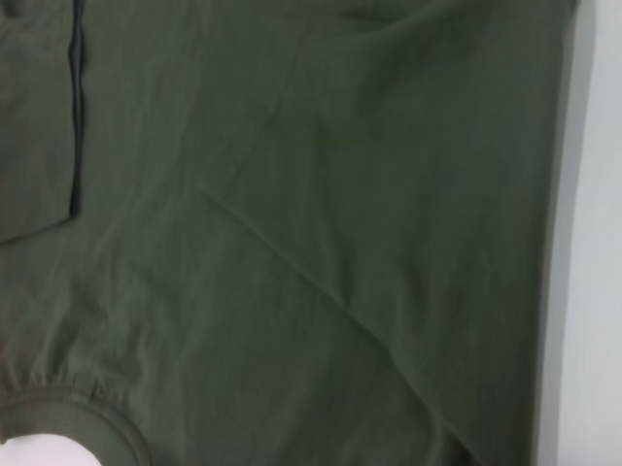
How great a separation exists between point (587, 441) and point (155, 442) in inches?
8.05

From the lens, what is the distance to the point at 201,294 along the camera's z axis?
0.998 feet

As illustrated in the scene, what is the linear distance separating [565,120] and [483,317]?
0.257ft

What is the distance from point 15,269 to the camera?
1.392 feet

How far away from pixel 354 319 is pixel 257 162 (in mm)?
104

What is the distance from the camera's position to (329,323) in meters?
0.253

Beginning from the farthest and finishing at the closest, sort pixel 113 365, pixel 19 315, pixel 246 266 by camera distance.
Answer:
pixel 19 315
pixel 113 365
pixel 246 266

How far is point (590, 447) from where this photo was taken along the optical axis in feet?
0.615

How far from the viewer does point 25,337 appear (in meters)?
0.390

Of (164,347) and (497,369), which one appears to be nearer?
(497,369)

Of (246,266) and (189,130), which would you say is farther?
(189,130)

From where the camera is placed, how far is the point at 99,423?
0.329m

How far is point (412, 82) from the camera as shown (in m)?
0.259

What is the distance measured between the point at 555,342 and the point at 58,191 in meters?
0.340

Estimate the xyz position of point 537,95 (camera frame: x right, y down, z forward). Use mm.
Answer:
(83, -52, 223)

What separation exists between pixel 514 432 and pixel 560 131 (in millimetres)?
108

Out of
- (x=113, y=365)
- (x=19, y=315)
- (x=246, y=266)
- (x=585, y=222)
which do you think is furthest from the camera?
(x=19, y=315)

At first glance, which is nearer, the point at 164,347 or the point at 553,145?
the point at 553,145

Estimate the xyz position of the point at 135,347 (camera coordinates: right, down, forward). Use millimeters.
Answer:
(-99, 62, 325)

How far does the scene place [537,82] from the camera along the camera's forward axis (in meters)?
0.224

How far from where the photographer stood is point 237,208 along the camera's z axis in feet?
0.997

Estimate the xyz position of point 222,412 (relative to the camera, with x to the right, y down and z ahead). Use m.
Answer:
(-0.044, 0.083, 0.278)

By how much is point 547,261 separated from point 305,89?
14.8 centimetres
